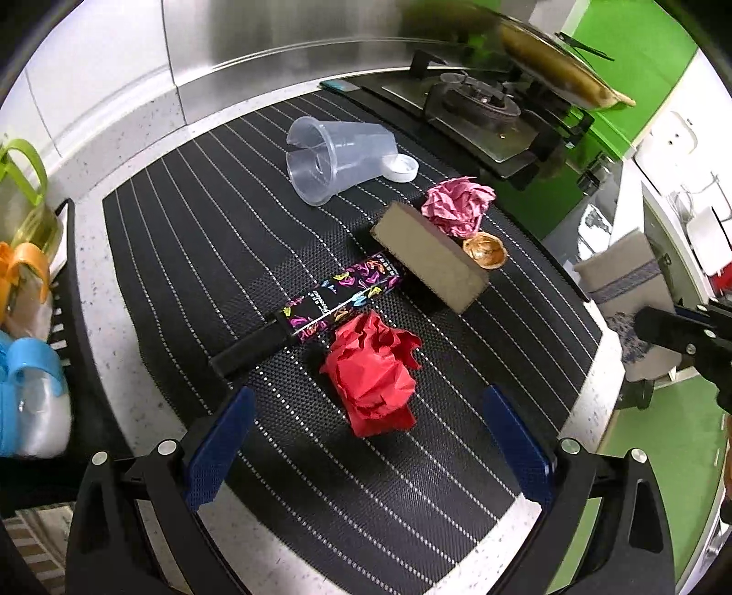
the spot at pixel (258, 174) range from camera: 8 inches.
farther object (the spot at pixel (388, 315) | the spot at pixel (383, 440)): The spot at pixel (388, 315).
the spot at pixel (128, 328) camera depth: 6 inches.
the spot at pixel (420, 250) depth estimate: 6 inches.
range to the spot at pixel (605, 270): 4 inches.
Distance (the spot at pixel (258, 174), the spot at pixel (383, 440)): 9 inches.
